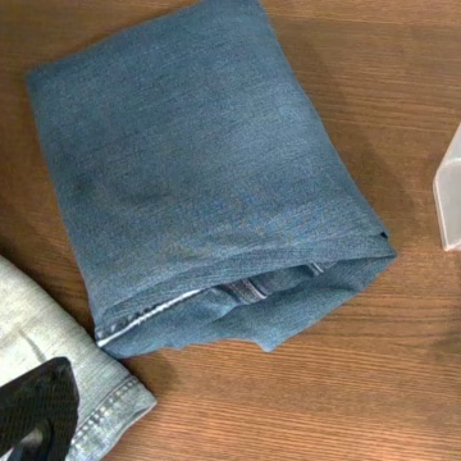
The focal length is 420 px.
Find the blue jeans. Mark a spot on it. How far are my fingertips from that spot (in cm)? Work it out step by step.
Where the fingertips would meet: at (277, 378), depth ≈ 9.5 cm
Blue jeans: at (227, 231), depth ≈ 25.4 cm
Ahead = object depth - fingertip depth = 25.4 - 9.5 = 15.9 cm
Right of the fingertips ≈ -3.2 cm
Down from the fingertips ≈ -3.4 cm
Straight-line distance = √(ahead² + right² + down²) = √(15.9² + (-3.2)² + (-3.4)²) = 16.6 cm
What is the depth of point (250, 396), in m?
0.284
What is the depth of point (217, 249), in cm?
24.9
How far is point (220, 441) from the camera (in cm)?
27.6
